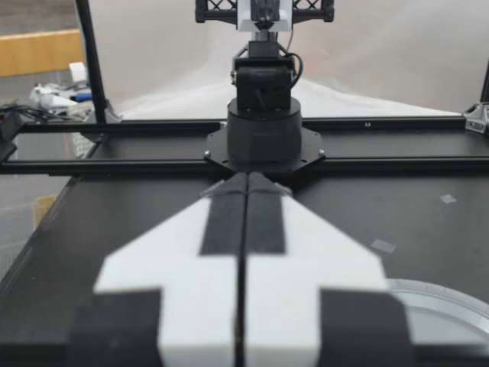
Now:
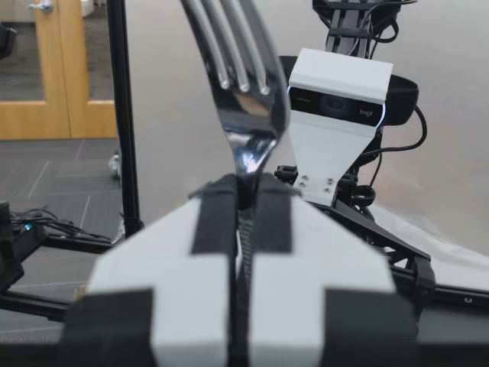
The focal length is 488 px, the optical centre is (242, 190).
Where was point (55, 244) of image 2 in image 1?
[32, 129]
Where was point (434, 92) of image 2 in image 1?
out of view
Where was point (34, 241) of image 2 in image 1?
[15, 126]
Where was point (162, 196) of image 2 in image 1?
[120, 76]
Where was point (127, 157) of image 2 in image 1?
[88, 42]
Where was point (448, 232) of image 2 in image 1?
[351, 87]
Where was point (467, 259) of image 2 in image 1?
[366, 103]
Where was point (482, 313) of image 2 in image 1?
[377, 132]
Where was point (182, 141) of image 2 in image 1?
[133, 26]
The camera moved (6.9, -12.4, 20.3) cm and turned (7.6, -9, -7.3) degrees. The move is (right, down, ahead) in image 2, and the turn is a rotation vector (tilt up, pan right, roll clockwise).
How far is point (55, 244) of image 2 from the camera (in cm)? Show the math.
Same point in image 1: (32, 129)
Lens distortion: small
Corrected for the turn = (32, 129) rotated by (-7.6, 9, 7.3) degrees = (124, 176)
Parallax in x = 124 - 55 = 69 px
Pixels from centre = 124 - 242 = -118 px
Depth = (focal length × move right - pixels from centre × move ahead) / parallax = (488 × 6.9 - (-118) × 20.3) / 69 = (3367.2 - (-2395.4)) / 69 = 5762.6 / 69 = 83.5 cm
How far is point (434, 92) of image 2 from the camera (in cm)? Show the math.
Same point in image 1: out of view, so can't triangulate
Depth ≈ 79.7 cm
